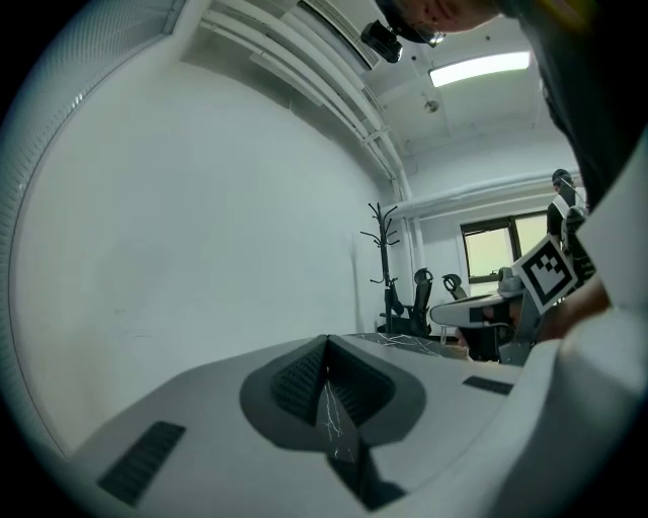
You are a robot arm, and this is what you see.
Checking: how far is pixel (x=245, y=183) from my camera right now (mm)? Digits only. 783
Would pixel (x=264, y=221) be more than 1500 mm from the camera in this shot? no
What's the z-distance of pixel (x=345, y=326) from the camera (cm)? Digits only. 127.5
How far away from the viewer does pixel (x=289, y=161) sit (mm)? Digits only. 1056
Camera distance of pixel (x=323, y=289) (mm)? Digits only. 1139
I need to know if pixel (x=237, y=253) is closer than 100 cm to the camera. yes
